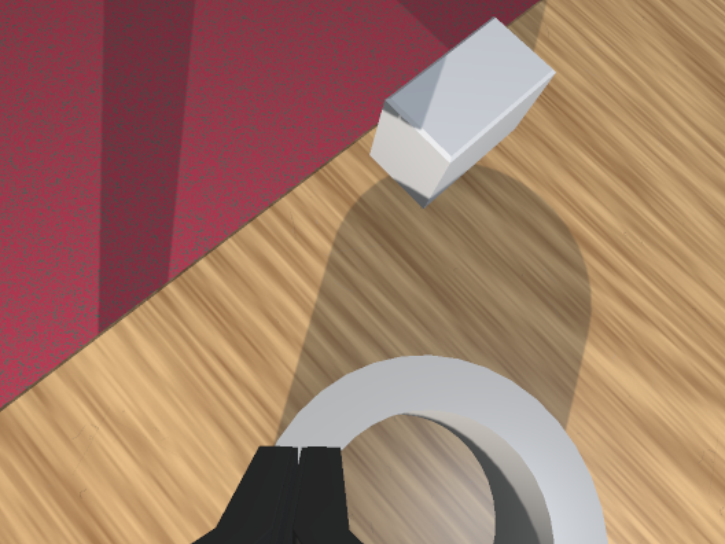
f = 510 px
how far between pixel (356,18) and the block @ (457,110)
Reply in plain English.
It comes to 1323 mm.

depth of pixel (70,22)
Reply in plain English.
Somewhere near 1257 mm.

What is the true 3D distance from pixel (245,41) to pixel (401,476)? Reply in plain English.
Best guess: 1329 mm.

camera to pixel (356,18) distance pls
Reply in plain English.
About 1373 mm.

